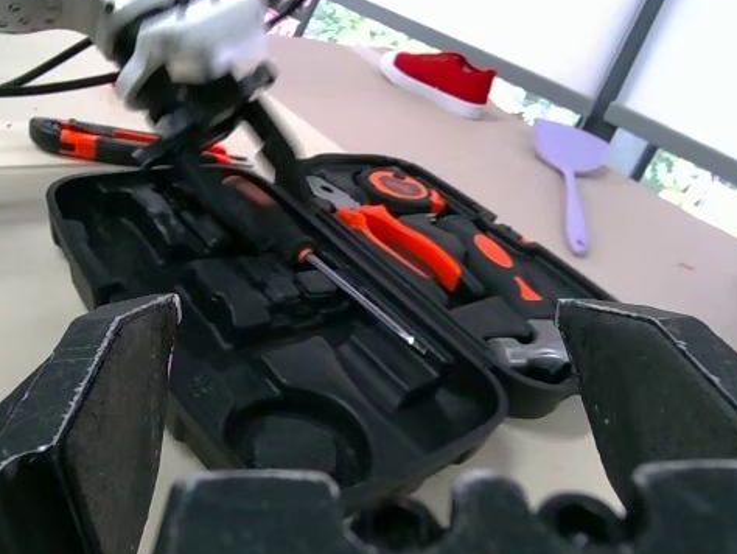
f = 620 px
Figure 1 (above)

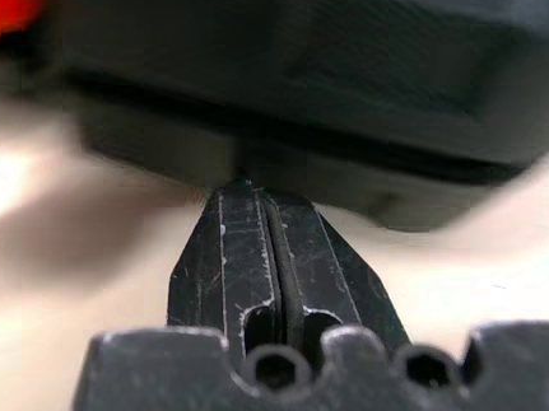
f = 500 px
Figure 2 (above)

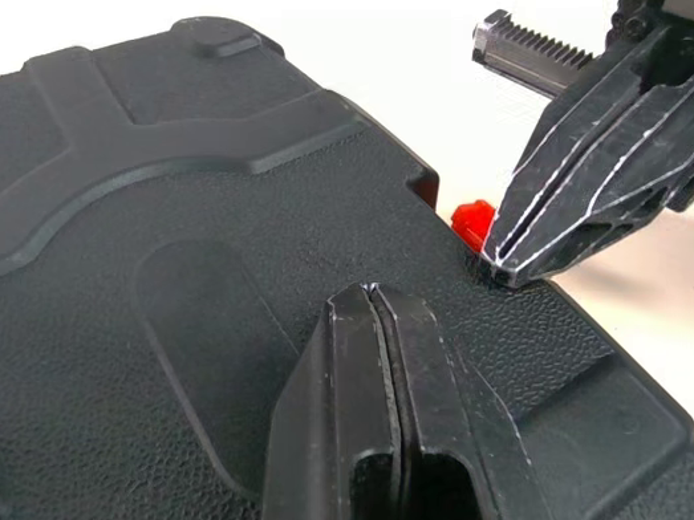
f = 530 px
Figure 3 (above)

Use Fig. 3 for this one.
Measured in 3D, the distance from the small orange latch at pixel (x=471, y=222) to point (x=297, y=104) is 0.056 metres.
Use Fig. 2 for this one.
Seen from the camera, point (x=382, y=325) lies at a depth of 0.062 metres.
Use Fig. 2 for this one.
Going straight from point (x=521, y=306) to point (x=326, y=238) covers 0.063 metres.
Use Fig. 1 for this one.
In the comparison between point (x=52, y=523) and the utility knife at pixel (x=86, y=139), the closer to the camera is point (x=52, y=523).
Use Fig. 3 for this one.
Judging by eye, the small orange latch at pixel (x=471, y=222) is 0.133 metres from the camera.
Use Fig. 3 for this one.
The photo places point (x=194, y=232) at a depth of 0.114 metres.
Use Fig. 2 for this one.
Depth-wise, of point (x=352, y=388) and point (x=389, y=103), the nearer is point (x=352, y=388).
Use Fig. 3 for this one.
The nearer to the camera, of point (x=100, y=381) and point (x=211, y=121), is point (x=100, y=381).
